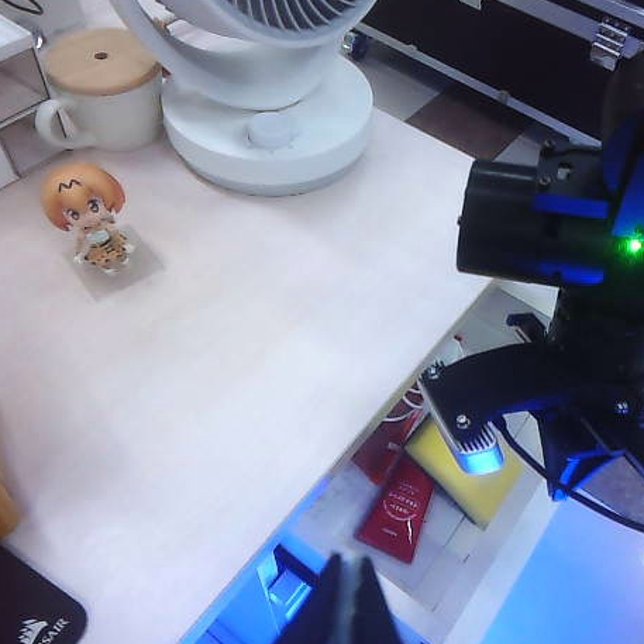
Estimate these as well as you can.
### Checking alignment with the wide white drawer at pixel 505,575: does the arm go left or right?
Right.

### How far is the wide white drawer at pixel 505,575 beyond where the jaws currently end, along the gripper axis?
Roughly 23.8 cm.

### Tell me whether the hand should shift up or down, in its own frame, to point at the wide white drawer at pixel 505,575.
Down.

